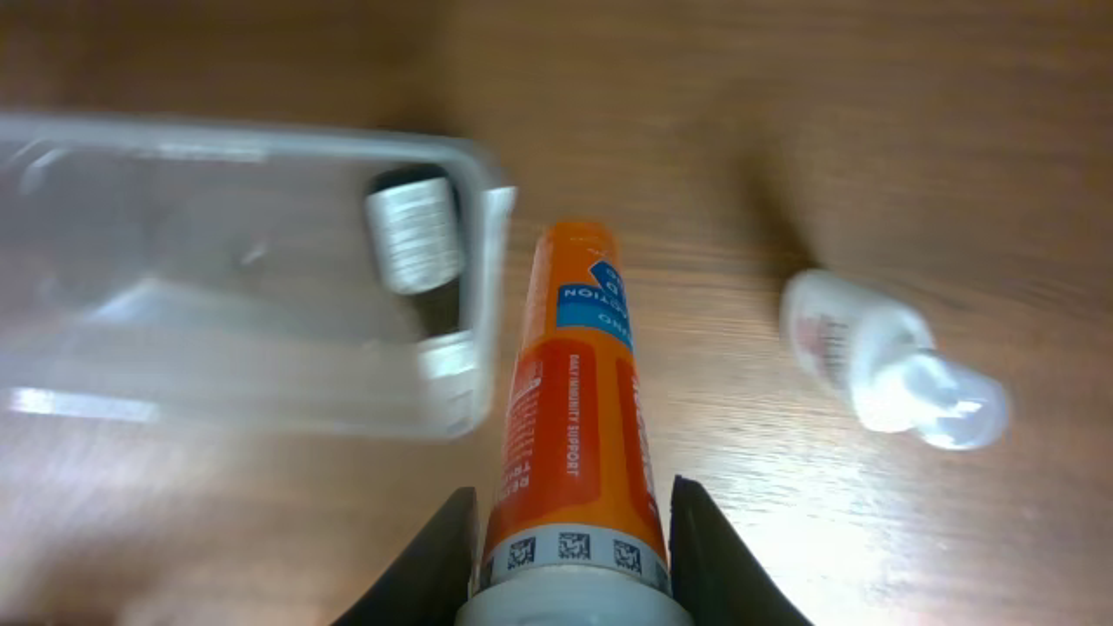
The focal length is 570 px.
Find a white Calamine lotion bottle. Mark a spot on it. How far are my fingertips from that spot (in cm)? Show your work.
Where the fingertips would meet: at (550, 518), depth ≈ 9.5 cm
White Calamine lotion bottle: at (856, 332), depth ≈ 25.0 cm
Forward = object depth - fingertip depth = 25.0 - 9.5 = 15.5 cm
Right of the fingertips ≈ 13.6 cm
Down from the fingertips ≈ -2.5 cm
Distance = sqrt(forward^2 + right^2 + down^2) = sqrt(15.5^2 + 13.6^2 + (-2.5)^2) = 20.8 cm
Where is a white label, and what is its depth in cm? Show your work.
Pixel: (411, 216)
Edge pixels: (405, 184), (426, 290)
Span in the image = sqrt((426 - 405)^2 + (290 - 184)^2) = 108 px
True span ≈ 5.6 cm
Distance from the camera = focal length * true span / span in the image = 570 * 5.6 / 108 = 29.6 cm
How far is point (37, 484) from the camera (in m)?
0.398
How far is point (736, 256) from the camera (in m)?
0.330
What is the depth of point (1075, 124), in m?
0.303
